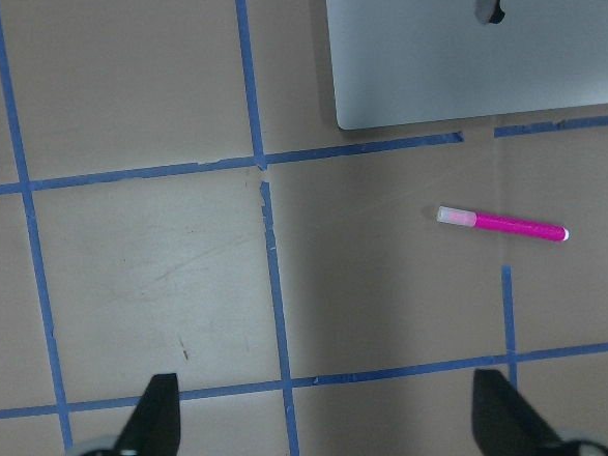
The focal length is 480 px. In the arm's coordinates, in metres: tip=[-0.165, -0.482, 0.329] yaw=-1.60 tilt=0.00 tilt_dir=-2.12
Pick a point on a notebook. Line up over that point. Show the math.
Notebook: at (469, 31)
Spot straight below the gripper: (296, 229)
Gap right in the picture: about 0.169 m
Gap up in the picture: about 0.193 m
Picture right, in the arm's axes = (cos(yaw), sin(yaw)) = (cos(-1.60), sin(-1.60)) = (-0.029, -1.000)
Picture up, in the arm's axes = (-sin(yaw), cos(yaw)) = (1.000, -0.029)
Move = gap right * picture right + gap up * picture up = 0.169 * (-0.029, -1.000) + 0.193 * (1.000, -0.029) = (0.188, -0.175) m
Goal = tip + move = (-0.165, -0.482) + (0.188, -0.175) = (0.023, -0.657) m
Distance to move = sqrt(0.188^2 + (-0.175)^2) = 0.257 m
Lined up to begin with (within 0.02 m)? 0.257 >= 0.02, so no
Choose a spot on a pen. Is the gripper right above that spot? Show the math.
Pen: at (502, 224)
Spot straight below the gripper: (296, 229)
Gap right in the picture: about 0.209 m
Gap up in the picture: about 0.004 m
Picture right, in the arm's axes = (cos(yaw), sin(yaw)) = (cos(-1.60), sin(-1.60)) = (-0.029, -1.000)
Picture up, in the arm's axes = (-sin(yaw), cos(yaw)) = (1.000, -0.029)
Move = gap right * picture right + gap up * picture up = 0.209 * (-0.029, -1.000) + 0.004 * (1.000, -0.029) = (-0.002, -0.209) m
Goal = tip + move = (-0.165, -0.482) + (-0.002, -0.209) = (-0.167, -0.691) m
Distance to move = sqrt((-0.002)^2 + (-0.209)^2) = 0.209 m
Lined up (within 0.02 m)? 0.209 >= 0.02, so no
